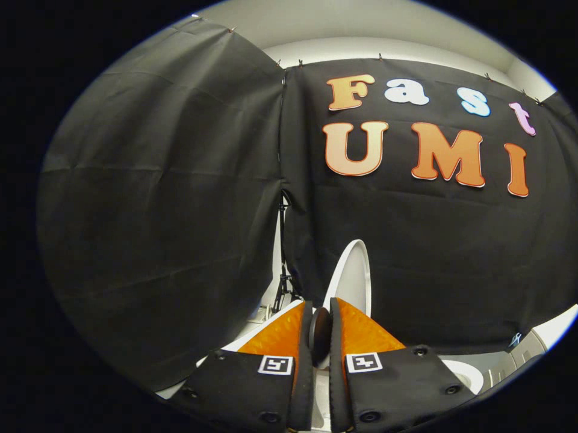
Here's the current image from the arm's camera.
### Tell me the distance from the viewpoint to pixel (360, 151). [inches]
about 34.7 inches

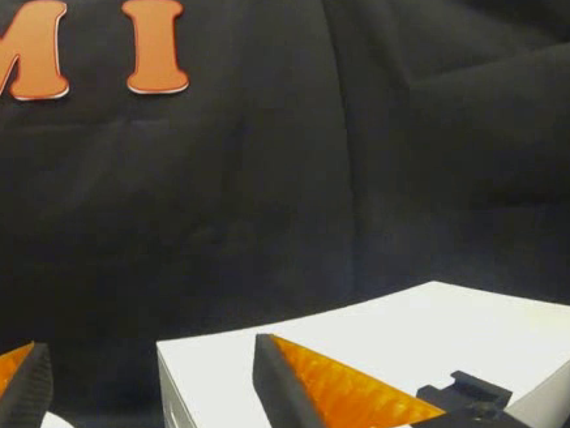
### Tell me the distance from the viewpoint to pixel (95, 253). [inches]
about 37.2 inches

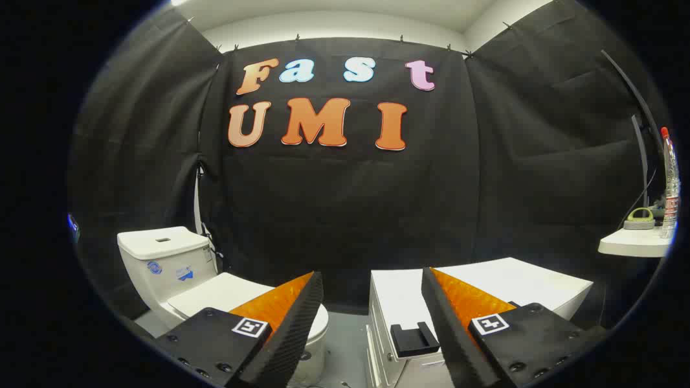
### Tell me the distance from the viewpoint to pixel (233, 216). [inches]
about 45.2 inches

